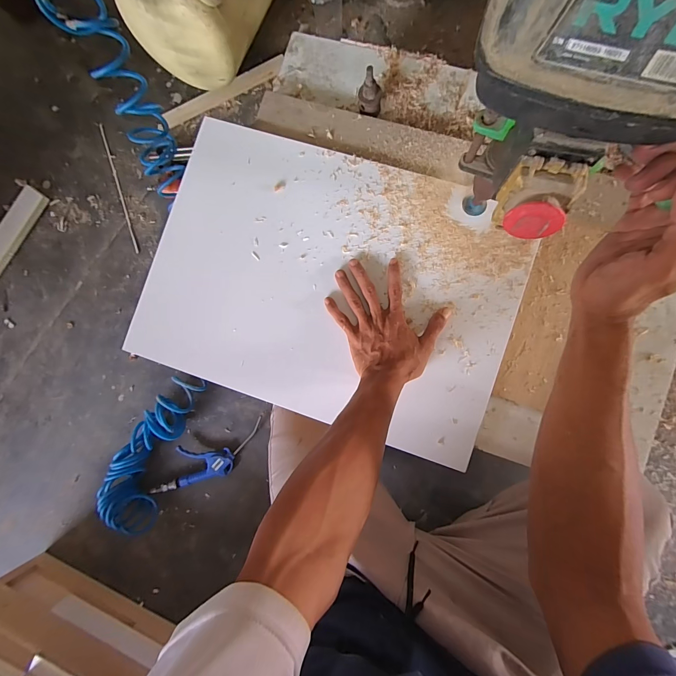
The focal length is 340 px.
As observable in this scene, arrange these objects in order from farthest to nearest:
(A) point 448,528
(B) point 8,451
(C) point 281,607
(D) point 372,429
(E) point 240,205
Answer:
(B) point 8,451 > (E) point 240,205 > (A) point 448,528 > (D) point 372,429 > (C) point 281,607

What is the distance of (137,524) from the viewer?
749 millimetres

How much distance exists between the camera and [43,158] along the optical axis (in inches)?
32.13

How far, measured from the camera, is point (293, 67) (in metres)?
0.553

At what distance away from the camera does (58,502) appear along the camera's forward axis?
0.788 metres

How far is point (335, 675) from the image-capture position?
29.6 cm

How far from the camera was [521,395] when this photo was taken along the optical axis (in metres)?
0.488

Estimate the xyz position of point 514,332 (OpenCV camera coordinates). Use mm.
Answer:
(257, -8, 491)

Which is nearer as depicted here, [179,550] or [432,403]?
[432,403]

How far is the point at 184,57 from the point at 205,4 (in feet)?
0.333

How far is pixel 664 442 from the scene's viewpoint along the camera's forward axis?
668 mm

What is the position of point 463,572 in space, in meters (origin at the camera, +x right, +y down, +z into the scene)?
(0.158, 0.296, 0.423)

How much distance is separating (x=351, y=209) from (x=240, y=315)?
0.234m

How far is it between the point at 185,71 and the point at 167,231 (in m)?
0.413

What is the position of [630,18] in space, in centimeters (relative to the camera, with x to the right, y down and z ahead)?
(14.1, -15.3, 16.1)

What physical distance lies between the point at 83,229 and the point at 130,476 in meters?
0.594

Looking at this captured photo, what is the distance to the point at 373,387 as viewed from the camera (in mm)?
417

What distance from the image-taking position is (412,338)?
0.459m

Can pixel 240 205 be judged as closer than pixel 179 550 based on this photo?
Yes

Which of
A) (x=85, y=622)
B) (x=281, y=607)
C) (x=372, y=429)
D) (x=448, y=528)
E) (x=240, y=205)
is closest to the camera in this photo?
(x=281, y=607)

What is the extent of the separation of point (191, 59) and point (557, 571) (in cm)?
93.1

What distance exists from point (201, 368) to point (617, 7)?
20.96 inches
